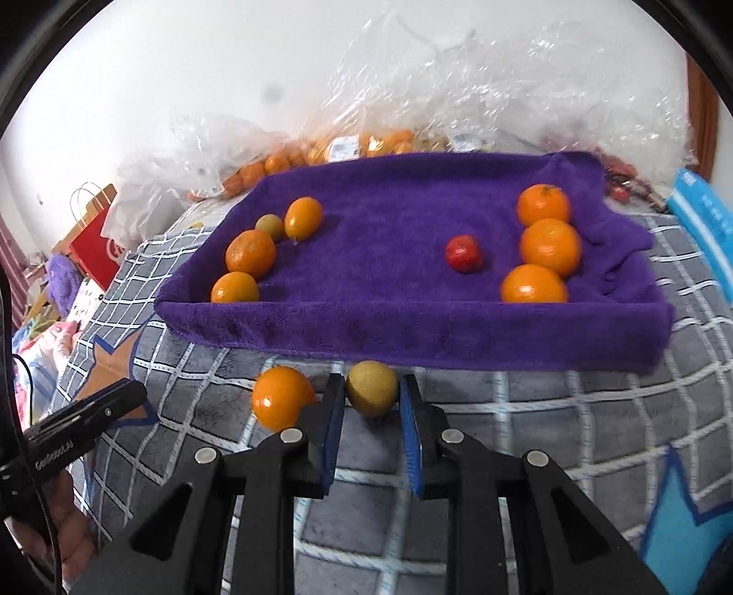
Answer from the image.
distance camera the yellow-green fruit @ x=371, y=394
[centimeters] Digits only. 11.1
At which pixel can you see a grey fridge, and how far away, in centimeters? not in this picture
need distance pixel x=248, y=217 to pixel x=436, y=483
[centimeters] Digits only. 27.0
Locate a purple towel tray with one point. x=412, y=334
